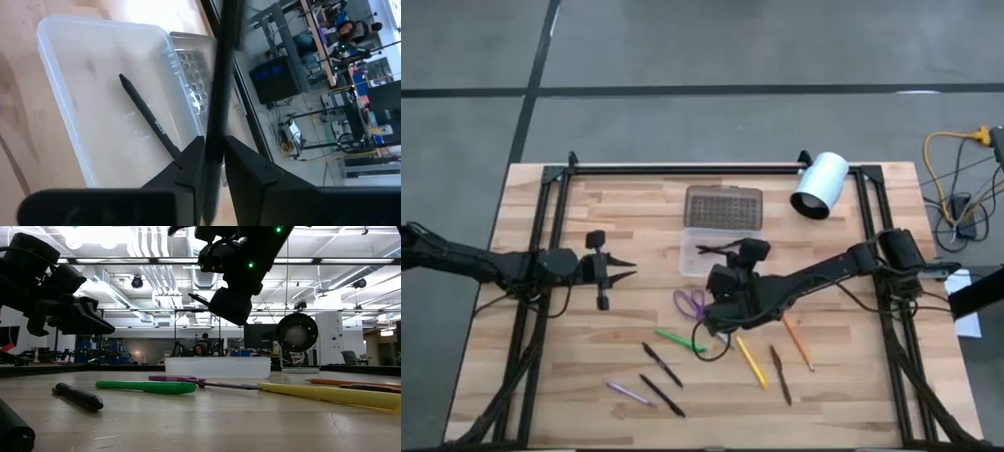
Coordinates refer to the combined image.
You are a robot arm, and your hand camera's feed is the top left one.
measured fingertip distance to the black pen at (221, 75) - 4 centimetres.
